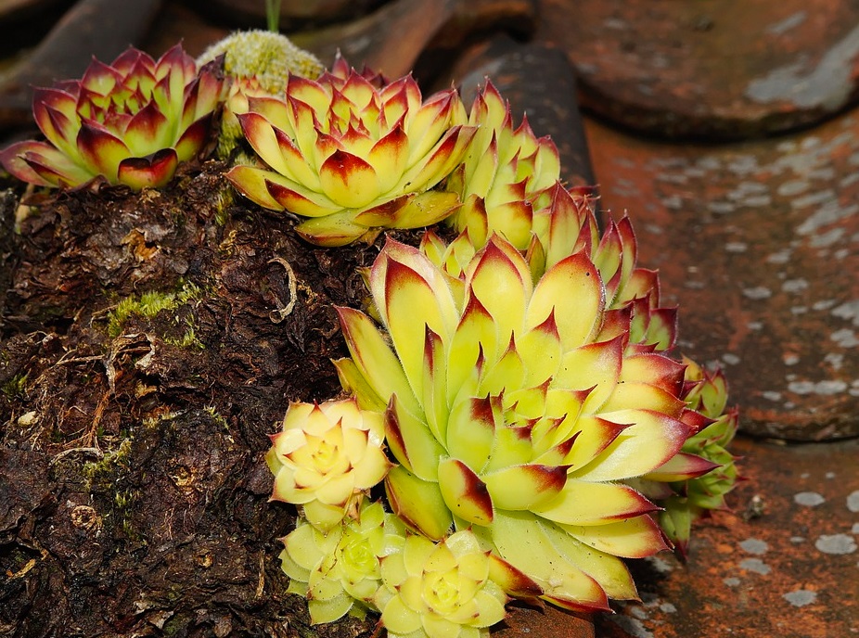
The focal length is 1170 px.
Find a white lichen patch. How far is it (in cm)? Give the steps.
Location: (818, 387)
Endpoints: (788, 388), (847, 387)
Apparent size = sqrt((847 - 788)**2 + (388 - 387)**2) = 59 px
True size ~ 1.7 cm
Distance from the camera = focal length * true size / apparent size = 1170 * 1.7 / 59 = 33.7 cm
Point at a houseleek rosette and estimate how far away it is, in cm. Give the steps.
Location: (518, 414)
Endpoints: (384, 249), (634, 594)
Apparent size = sqrt((634 - 384)**2 + (594 - 249)**2) = 426 px
True size ~ 8.7 cm
Distance from the camera = focal length * true size / apparent size = 1170 * 8.7 / 426 = 23.9 cm
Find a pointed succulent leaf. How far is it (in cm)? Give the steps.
Location: (543, 561)
Endpoints: (493, 520), (607, 608)
Apparent size = sqrt((607 - 493)**2 + (608 - 520)**2) = 144 px
True size ~ 2.9 cm
Distance from the camera = focal length * true size / apparent size = 1170 * 2.9 / 144 = 23.6 cm
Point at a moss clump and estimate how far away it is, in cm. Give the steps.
Location: (153, 310)
Endpoints: (108, 315), (199, 297)
Apparent size = sqrt((199 - 108)**2 + (315 - 297)**2) = 93 px
True size ~ 2.0 cm
Distance from the camera = focal length * true size / apparent size = 1170 * 2.0 / 93 = 25.2 cm
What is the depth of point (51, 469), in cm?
23.4
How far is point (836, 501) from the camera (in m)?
0.302
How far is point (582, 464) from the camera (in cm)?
23.2
